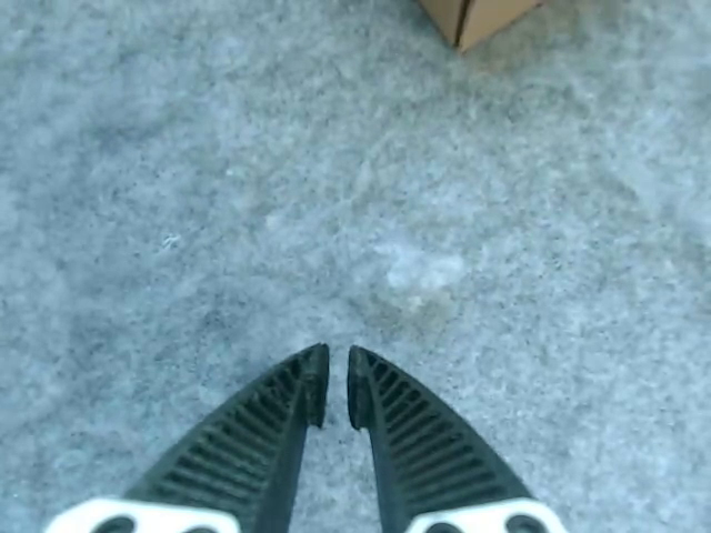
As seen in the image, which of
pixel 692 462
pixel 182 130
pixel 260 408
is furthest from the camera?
pixel 182 130

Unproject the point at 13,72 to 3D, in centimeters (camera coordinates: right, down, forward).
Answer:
(-11.2, -6.2, 15.8)

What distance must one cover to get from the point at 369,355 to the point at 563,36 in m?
0.110

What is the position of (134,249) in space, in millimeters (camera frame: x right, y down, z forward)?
(-69, -5, 149)

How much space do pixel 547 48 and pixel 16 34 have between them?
16.7 cm

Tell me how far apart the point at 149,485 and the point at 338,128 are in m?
0.106

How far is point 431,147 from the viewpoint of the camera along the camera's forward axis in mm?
147

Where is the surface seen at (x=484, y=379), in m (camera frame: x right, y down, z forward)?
(0.032, 0.031, 0.137)

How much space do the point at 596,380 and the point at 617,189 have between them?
53 mm

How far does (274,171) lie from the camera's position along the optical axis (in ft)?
0.489

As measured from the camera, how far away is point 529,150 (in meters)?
0.144

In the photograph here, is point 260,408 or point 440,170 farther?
point 440,170

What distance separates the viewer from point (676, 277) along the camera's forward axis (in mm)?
137

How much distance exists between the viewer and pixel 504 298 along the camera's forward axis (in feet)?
0.457

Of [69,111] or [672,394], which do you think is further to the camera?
[69,111]

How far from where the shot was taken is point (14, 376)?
145 millimetres

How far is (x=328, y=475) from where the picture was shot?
13.5 centimetres

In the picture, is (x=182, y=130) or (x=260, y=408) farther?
(x=182, y=130)

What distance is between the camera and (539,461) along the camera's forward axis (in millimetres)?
134

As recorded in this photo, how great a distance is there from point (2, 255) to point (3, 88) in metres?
0.054

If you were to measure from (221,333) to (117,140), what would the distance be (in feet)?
0.223

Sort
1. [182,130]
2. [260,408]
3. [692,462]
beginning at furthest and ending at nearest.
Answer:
[182,130], [692,462], [260,408]

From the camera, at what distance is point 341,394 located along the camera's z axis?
5.40 inches
